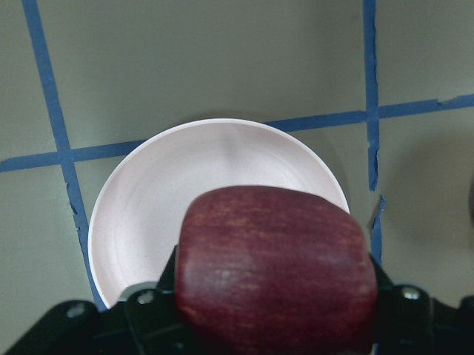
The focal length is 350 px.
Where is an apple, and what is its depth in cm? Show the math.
Position in the image: (275, 275)
Edges: (175, 270), (373, 270)
Size in the image = 373 - 175 = 198 px
Actual size ≈ 6.6 cm
Depth = focal length · actual size / size in the image = 350 · 6.6 / 198 = 11.7 cm
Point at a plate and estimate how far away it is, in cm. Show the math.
Position in the image: (195, 158)
Edges: (88, 239), (310, 149)
Size in the image = √((310 - 88)² + (239 - 149)²) = 240 px
Actual size ≈ 17.3 cm
Depth = focal length · actual size / size in the image = 350 · 17.3 / 240 = 25.2 cm
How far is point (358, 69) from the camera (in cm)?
26.7
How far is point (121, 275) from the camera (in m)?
0.275
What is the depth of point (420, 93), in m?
0.275
